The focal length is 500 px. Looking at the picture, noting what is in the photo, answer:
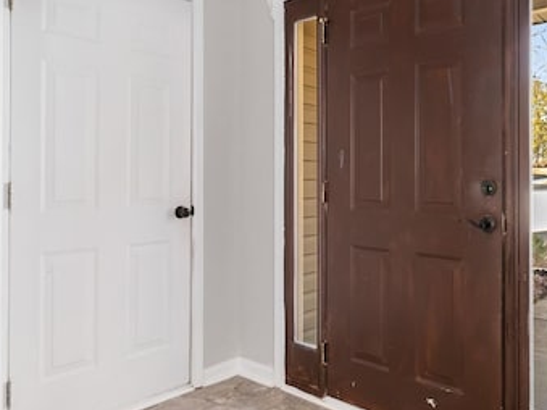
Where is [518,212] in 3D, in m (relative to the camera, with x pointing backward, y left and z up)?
(-1.76, -0.92, -0.03)

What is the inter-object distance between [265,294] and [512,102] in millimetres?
1701

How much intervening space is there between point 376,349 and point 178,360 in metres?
1.11

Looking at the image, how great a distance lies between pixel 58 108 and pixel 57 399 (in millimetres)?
1278

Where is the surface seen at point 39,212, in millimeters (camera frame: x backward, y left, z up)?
(-2332, 982, -26)

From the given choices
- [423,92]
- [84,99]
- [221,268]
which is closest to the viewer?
[423,92]

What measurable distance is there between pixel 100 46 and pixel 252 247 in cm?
129

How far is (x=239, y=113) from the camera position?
299 centimetres

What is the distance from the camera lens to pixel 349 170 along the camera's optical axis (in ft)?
7.78

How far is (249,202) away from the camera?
2.95m

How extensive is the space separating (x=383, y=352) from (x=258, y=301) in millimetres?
880

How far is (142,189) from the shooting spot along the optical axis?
2.64 metres

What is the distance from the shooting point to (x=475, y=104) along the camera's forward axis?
6.14 ft

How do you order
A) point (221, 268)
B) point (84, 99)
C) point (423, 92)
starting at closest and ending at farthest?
point (423, 92)
point (84, 99)
point (221, 268)

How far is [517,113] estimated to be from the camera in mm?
1742

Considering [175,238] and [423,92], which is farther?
[175,238]

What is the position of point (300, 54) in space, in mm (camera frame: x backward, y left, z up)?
(-2650, -154, 806)

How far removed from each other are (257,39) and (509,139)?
1.62m

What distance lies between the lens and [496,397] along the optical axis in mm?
1851

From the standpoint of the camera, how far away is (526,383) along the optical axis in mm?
1763

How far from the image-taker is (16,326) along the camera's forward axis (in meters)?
2.29

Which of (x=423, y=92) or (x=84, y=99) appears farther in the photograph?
(x=84, y=99)

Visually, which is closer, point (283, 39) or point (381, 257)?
point (381, 257)
